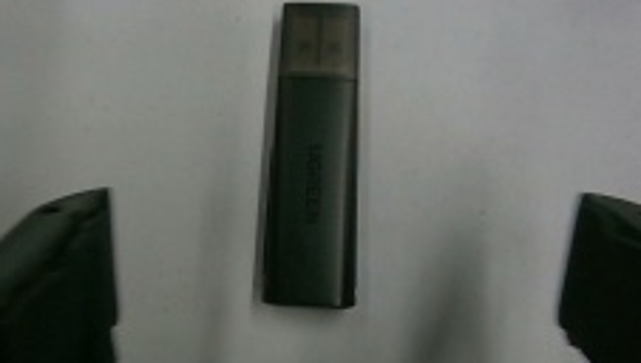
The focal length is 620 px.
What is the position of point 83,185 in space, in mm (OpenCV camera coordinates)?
(-51, 1, 128)

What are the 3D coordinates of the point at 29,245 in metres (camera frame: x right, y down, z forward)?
(-0.037, 0.008, 0.077)

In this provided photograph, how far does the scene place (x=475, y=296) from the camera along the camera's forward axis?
127 mm

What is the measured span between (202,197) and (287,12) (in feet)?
0.137

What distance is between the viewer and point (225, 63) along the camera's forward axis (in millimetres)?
132

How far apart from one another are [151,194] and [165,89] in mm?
23

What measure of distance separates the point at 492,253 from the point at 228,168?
5.7cm

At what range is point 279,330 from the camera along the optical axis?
0.412 feet

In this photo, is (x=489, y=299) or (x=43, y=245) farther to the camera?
(x=489, y=299)

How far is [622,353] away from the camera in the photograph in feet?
0.271

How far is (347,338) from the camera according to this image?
12.6 cm

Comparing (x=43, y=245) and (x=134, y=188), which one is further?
(x=134, y=188)

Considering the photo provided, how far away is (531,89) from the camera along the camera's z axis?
133 millimetres

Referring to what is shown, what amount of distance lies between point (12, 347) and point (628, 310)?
2.95 inches

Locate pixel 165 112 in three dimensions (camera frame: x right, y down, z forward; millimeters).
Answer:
(-33, -15, 130)

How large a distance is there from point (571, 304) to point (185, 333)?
74 mm

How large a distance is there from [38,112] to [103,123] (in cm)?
1.5

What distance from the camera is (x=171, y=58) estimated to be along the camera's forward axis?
5.19 inches

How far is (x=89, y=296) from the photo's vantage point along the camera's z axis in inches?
3.30

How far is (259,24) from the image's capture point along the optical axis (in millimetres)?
133

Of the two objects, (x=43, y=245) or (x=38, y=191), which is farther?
(x=38, y=191)
